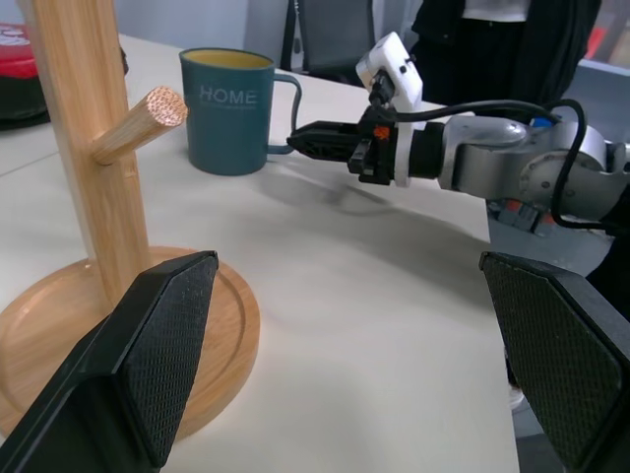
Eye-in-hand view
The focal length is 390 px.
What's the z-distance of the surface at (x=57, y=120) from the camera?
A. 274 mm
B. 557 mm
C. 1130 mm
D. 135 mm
D.
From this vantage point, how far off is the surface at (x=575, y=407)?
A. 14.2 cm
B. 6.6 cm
B.
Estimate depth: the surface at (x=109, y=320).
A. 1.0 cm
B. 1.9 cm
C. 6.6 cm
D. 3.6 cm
C.
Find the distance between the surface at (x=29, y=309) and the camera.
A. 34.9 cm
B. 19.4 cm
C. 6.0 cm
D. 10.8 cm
B.
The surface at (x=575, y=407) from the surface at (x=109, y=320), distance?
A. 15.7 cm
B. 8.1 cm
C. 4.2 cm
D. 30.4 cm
B.
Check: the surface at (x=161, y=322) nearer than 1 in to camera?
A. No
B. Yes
A.
